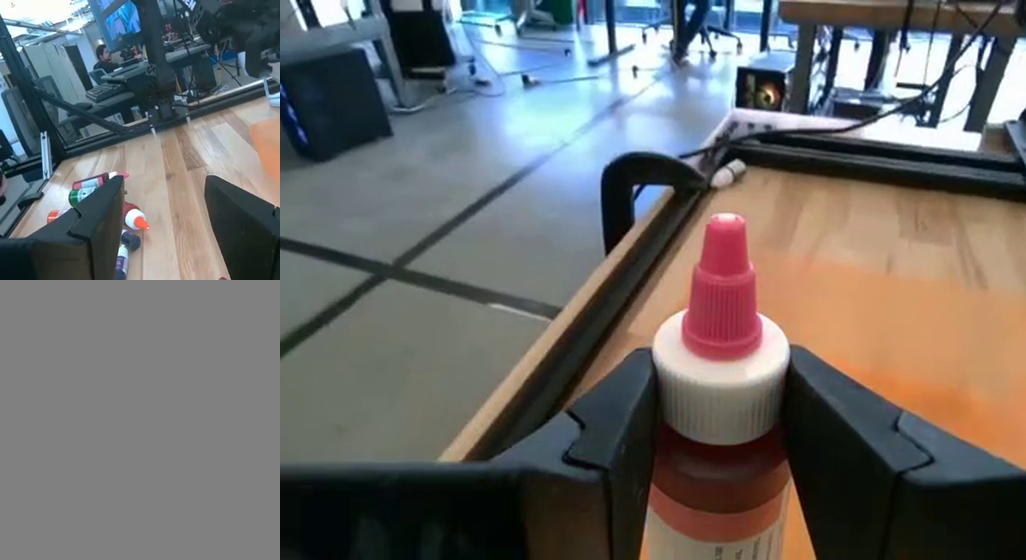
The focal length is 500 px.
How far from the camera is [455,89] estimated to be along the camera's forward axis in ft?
11.65

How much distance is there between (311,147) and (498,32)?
8.773 ft

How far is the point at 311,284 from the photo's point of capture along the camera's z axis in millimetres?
1826

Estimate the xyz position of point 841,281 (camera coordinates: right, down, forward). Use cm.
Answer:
(14.5, 0.1, 38.0)

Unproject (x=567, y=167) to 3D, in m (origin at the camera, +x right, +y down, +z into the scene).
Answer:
(-0.430, -0.576, 2.605)

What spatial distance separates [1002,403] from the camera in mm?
280

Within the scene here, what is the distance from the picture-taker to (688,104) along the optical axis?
3.38 meters

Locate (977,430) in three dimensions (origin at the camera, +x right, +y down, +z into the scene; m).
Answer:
(0.179, 0.083, 0.267)

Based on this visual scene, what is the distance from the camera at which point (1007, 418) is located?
27.2cm

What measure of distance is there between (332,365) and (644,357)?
168.8cm

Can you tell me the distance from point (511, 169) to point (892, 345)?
248.8 cm

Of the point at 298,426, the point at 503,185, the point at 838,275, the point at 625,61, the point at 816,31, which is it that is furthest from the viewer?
the point at 625,61

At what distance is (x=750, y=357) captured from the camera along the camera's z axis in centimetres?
9.3

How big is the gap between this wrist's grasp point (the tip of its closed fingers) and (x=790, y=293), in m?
0.28

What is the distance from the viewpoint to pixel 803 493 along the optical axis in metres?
0.09

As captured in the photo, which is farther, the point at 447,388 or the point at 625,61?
the point at 625,61

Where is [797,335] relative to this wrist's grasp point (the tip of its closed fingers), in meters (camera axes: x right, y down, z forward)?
(0.081, 0.017, 0.224)

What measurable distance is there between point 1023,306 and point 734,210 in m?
0.24

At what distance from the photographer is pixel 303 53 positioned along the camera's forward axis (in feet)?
8.53

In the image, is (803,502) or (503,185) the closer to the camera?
(803,502)

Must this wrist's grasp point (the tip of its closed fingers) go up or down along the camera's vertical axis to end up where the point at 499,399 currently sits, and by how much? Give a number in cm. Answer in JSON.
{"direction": "down", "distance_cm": 4.5}

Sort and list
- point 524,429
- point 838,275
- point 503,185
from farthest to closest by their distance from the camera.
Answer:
point 503,185 → point 838,275 → point 524,429

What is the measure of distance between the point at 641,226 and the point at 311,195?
2.54 m

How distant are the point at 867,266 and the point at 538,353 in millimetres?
261

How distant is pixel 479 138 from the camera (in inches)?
115.33

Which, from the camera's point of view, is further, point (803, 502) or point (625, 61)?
point (625, 61)

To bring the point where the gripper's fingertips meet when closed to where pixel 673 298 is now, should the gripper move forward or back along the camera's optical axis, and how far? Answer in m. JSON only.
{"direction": "forward", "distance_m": 0.260}
